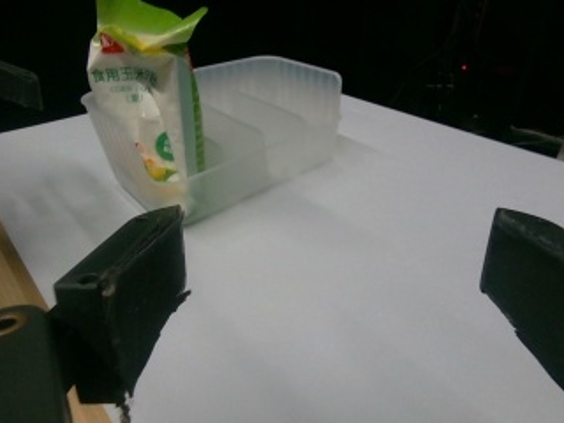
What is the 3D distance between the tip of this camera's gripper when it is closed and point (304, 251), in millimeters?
206

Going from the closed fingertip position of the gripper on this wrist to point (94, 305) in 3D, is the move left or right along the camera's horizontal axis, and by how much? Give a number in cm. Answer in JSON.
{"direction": "left", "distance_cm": 4.4}

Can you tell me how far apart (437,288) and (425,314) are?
0.097ft

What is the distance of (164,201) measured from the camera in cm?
31.9

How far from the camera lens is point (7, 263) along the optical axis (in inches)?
12.29

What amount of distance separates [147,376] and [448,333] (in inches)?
7.45

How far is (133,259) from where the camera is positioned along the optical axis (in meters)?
0.072

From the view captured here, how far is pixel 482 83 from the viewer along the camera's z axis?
197.4 centimetres

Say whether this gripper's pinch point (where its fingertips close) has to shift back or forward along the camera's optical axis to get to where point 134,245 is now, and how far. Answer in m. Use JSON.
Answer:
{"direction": "back", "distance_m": 0.036}

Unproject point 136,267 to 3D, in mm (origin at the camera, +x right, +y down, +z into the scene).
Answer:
(-27, 10, 73)

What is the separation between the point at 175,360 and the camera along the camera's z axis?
23.5cm

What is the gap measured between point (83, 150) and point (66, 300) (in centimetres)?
46.8

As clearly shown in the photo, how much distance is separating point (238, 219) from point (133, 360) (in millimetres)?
280

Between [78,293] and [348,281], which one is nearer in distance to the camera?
[78,293]

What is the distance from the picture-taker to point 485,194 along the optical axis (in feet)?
1.248

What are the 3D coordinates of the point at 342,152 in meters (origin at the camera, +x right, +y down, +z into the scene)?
(0.074, -0.071, 0.459)

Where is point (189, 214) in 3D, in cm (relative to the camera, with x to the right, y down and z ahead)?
(-8.0, 0.2, 33.5)

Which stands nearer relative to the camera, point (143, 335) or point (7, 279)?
point (143, 335)

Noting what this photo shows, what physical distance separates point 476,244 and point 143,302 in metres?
0.310

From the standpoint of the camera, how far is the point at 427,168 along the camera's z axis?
0.425 meters

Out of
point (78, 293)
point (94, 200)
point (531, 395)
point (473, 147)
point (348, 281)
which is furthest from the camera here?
point (473, 147)

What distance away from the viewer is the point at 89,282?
66 mm

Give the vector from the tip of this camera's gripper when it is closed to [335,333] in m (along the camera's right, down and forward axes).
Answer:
(0.022, 0.073, 0.136)

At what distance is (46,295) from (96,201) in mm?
122

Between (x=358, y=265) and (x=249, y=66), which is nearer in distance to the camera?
(x=358, y=265)

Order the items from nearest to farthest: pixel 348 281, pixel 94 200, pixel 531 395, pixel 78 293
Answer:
pixel 78 293
pixel 531 395
pixel 348 281
pixel 94 200

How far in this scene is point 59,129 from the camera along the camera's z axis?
1.736 ft
